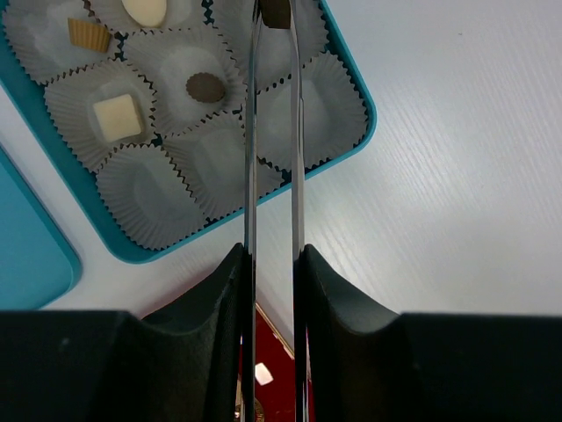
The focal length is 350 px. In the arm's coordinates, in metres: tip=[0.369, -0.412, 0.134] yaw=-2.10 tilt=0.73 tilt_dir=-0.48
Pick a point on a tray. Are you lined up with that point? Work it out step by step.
Tray: pixel (26, 94)
Spot straight below the gripper: (280, 214)
Error right in the image ≈ -0.159 m
Error up in the image ≈ 0.081 m
Image right, in the arm's axes = (cos(yaw), sin(yaw)) = (cos(-2.10), sin(-2.10)) = (-0.505, -0.863)
Image up, in the arm's axes = (-sin(yaw), cos(yaw)) = (0.863, -0.505)
Move = error right × image right + error up × image up = -0.159 × (-0.505, -0.863) + 0.081 × (0.863, -0.505) = (0.150, 0.096) m
Goal = tip + move = (0.369, -0.412) + (0.150, 0.096) = (0.519, -0.316) m
Length of the move = √(0.150² + 0.096²) = 0.178 m
Lined up (within 0.02 m)? 0.178 ≥ 0.02, so no
